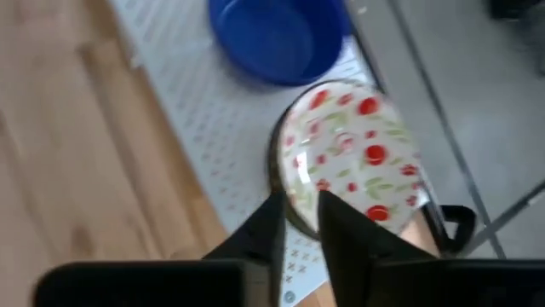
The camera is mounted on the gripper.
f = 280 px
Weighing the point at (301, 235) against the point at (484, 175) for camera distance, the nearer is the point at (301, 235).
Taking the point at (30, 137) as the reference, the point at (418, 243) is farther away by 18 cm.
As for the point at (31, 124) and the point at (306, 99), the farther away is the point at (31, 124).
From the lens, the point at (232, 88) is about 26 cm away.
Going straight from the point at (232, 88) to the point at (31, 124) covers 24 cm.
